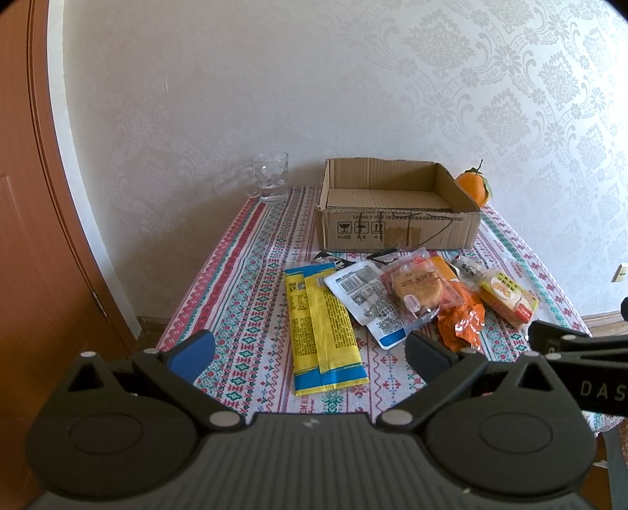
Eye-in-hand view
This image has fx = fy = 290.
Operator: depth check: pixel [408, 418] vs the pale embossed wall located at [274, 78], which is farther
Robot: The pale embossed wall located at [274, 78] is further away.
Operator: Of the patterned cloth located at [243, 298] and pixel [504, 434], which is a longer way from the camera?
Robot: My answer is the patterned cloth located at [243, 298].
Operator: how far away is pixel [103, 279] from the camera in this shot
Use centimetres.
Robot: 79.1 cm, roughly.
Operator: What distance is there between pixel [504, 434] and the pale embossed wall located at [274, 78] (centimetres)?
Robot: About 66.0 cm.
